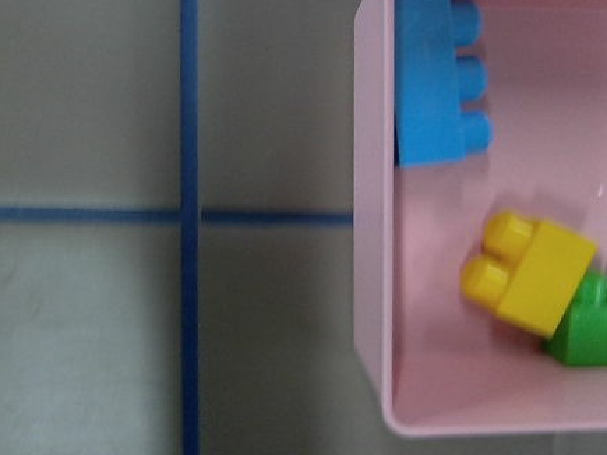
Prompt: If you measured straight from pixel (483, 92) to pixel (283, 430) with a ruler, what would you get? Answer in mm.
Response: About 249 mm apart.

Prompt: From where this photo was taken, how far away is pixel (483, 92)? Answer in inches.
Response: Somewhere near 15.6 in.

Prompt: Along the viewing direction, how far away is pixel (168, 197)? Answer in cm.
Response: Pixel (168, 197) sits about 39.7 cm away.

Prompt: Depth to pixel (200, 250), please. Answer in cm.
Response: 40.3 cm or so.

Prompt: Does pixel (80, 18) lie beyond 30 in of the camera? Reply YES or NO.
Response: NO

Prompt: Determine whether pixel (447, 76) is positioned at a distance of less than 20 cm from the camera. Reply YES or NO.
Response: NO

